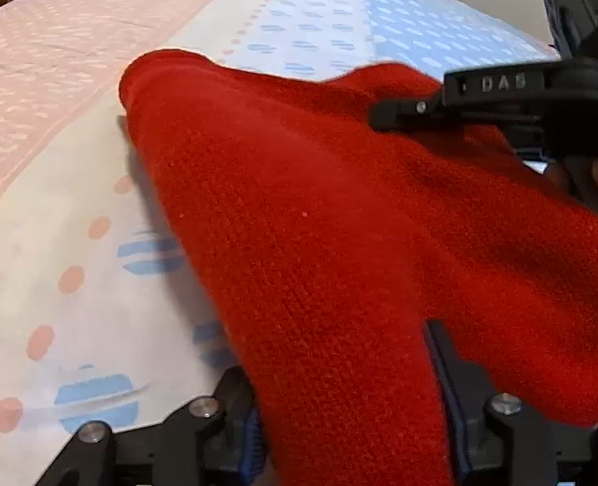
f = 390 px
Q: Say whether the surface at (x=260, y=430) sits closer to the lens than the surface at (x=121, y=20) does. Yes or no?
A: Yes.
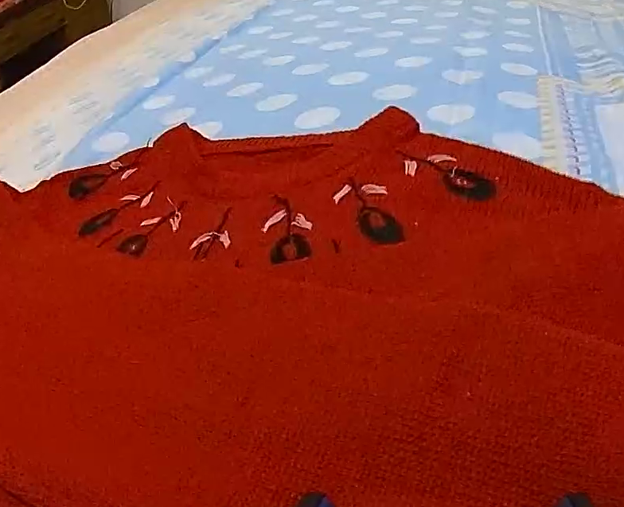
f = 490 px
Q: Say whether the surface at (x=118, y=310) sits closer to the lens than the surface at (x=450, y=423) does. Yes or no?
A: No.
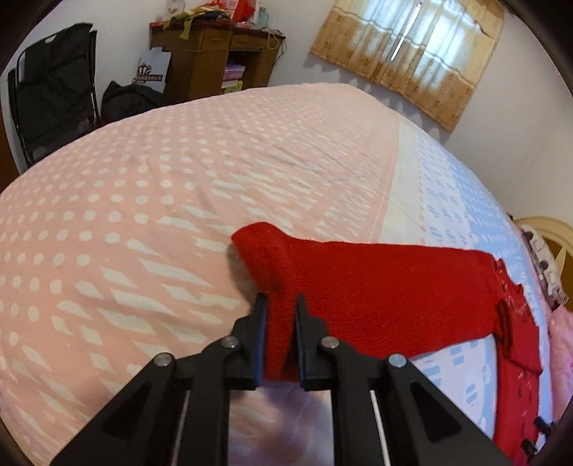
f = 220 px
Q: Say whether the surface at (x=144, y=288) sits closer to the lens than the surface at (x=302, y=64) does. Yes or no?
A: Yes.
